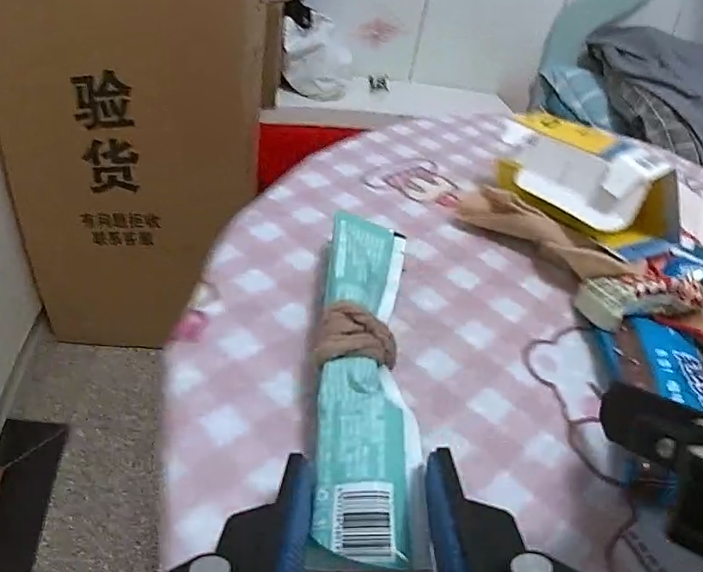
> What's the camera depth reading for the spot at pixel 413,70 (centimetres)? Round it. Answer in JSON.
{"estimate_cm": 143}
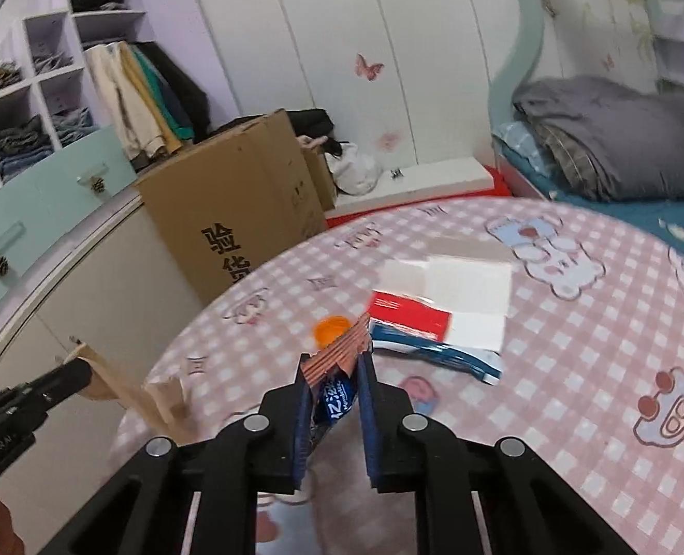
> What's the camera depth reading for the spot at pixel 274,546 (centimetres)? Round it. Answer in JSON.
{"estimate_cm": 12}
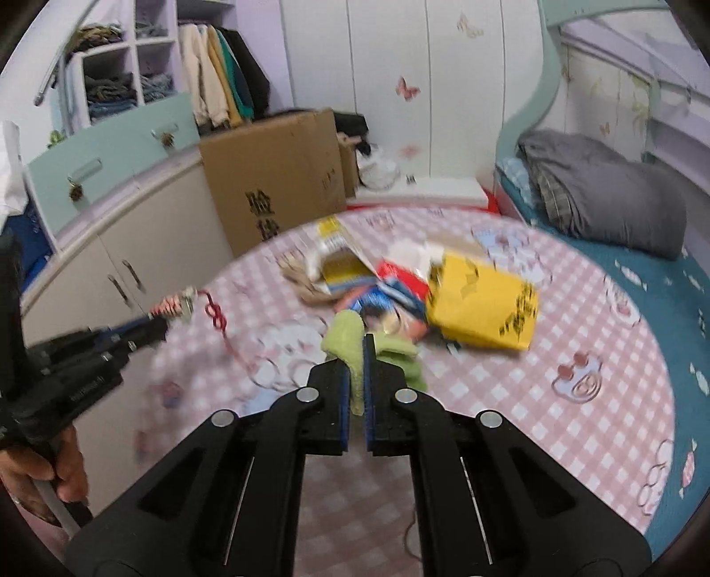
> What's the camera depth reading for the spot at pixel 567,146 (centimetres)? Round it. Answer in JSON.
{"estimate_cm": 88}
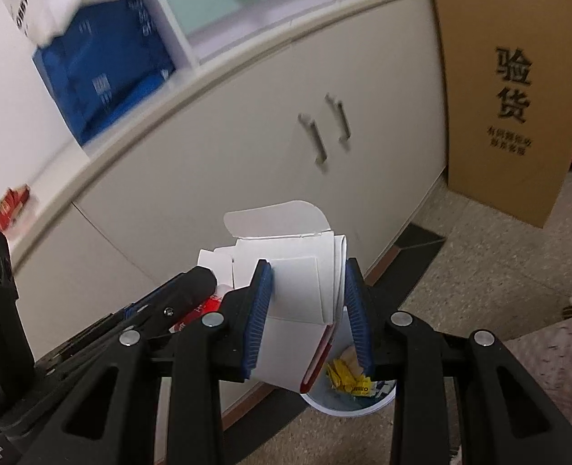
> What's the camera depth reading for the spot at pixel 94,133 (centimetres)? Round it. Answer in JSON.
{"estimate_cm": 37}
